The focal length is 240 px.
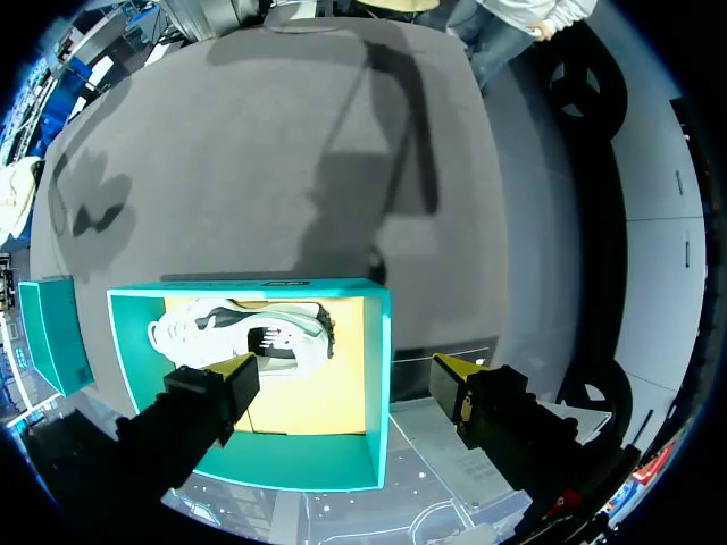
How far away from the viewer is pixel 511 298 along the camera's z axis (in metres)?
0.395

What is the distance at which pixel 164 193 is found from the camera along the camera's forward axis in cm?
32.0

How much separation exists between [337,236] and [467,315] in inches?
10.17

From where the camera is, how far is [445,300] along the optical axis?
0.379 m

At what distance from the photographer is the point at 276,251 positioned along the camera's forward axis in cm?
34.9

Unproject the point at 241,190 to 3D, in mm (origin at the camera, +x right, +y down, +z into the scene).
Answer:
(-182, -130, 338)

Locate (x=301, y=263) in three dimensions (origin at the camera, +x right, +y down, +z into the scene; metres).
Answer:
(-0.080, -0.011, 0.353)

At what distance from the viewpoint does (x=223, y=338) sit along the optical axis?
0.829 feet

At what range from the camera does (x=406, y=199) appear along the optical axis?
1.196 feet

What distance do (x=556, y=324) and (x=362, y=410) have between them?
0.483 meters

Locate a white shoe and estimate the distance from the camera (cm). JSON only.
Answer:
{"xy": [245, 332], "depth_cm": 25.0}

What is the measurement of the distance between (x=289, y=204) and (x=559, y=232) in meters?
0.581

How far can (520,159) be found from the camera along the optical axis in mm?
386

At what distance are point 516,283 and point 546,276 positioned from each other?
10.7cm

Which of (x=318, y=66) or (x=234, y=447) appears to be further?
(x=318, y=66)

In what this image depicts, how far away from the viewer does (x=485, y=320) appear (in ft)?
1.281

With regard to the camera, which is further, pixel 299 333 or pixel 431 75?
pixel 431 75

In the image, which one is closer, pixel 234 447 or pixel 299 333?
pixel 299 333
